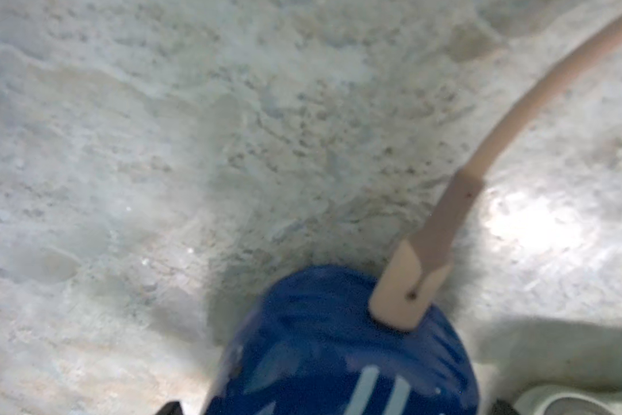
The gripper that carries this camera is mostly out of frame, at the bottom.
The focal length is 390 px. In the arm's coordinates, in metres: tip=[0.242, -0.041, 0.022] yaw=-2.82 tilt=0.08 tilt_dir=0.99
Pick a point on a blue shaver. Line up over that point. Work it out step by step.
Blue shaver: pixel (317, 368)
Where the gripper would land: (337, 413)
Offset right in the image ≈ -0.003 m
Offset up in the image ≈ 0.026 m
Image right, in the arm's axes = (cos(yaw), sin(yaw)) = (cos(-2.82), sin(-2.82)) = (-0.949, -0.316)
Image up, in the arm's axes = (-sin(yaw), cos(yaw)) = (0.316, -0.949)
Move = offset right * image right + offset up * image up = -0.003 * (-0.949, -0.316) + 0.026 * (0.316, -0.949) = (0.011, -0.024) m
New position = tip + move = (0.242, -0.041) + (0.011, -0.024) = (0.253, -0.065) m
Length of the move = sqrt(0.011^2 + (-0.024)^2) = 0.026 m
Lined up already (within 0.02 m)? 0.026 >= 0.02, so no
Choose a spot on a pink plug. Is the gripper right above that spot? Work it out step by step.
Pink plug: pixel (414, 284)
Where the gripper would land: (337, 413)
Offset right in the image ≈ 0.016 m
Offset up in the image ≈ 0.033 m
Image right, in the arm's axes = (cos(yaw), sin(yaw)) = (cos(-2.82), sin(-2.82)) = (-0.949, -0.316)
Image up, in the arm's axes = (-sin(yaw), cos(yaw)) = (0.316, -0.949)
Move = offset right * image right + offset up * image up = 0.016 * (-0.949, -0.316) + 0.033 * (0.316, -0.949) = (-0.005, -0.036) m
New position = tip + move = (0.242, -0.041) + (-0.005, -0.036) = (0.237, -0.077) m
Length of the move = sqrt((-0.005)^2 + (-0.036)^2) = 0.036 m
Lined up (within 0.02 m)? 0.036 >= 0.02, so no
